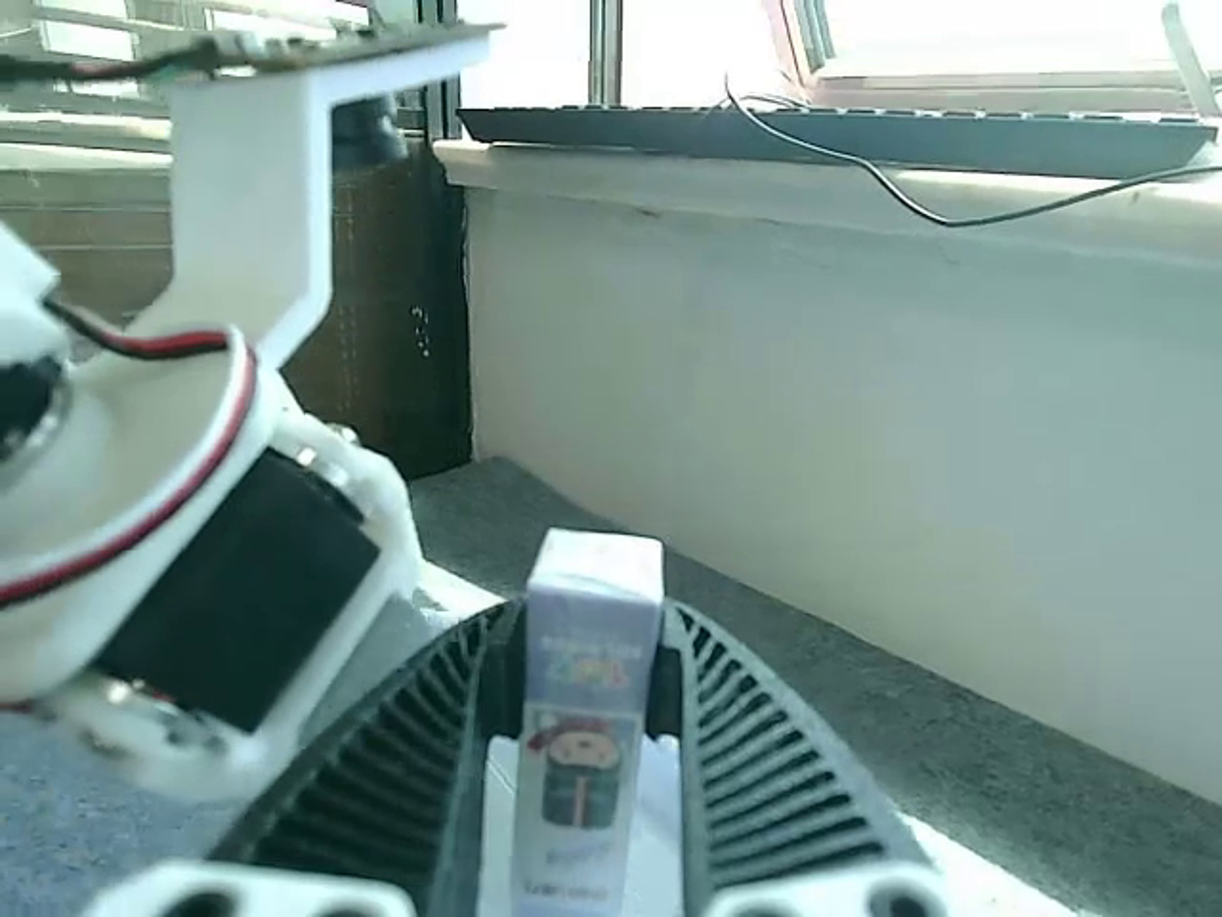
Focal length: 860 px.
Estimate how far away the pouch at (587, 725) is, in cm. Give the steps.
Physical size ≈ 1.7 cm
Endpoints: (522, 722), (645, 728)
Apparent size = √((645 − 522)² + (728 − 722)²) = 123 px
Depth = focal length × physical size / apparent size = 860 × 1.7 / 123 = 11.9 cm
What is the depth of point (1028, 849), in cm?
36.9
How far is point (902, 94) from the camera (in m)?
0.90
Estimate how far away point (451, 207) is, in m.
0.74
